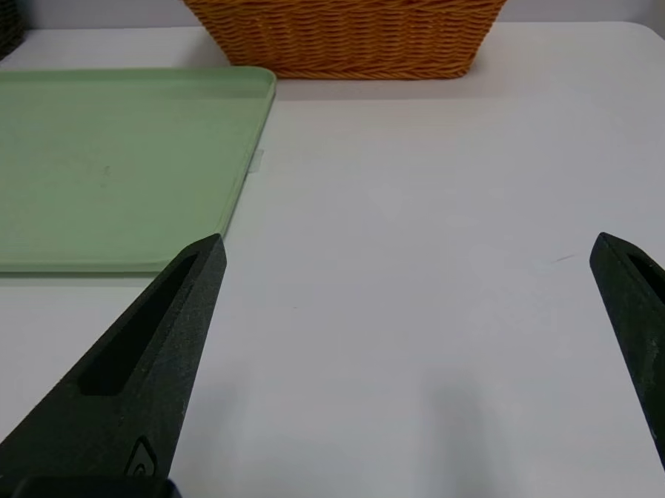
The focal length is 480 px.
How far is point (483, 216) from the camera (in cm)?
30.6
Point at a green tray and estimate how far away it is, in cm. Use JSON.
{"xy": [66, 171], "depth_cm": 34.8}
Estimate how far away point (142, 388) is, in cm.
7.5
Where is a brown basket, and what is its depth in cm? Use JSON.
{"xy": [342, 39], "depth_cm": 42.0}
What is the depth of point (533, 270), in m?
0.271
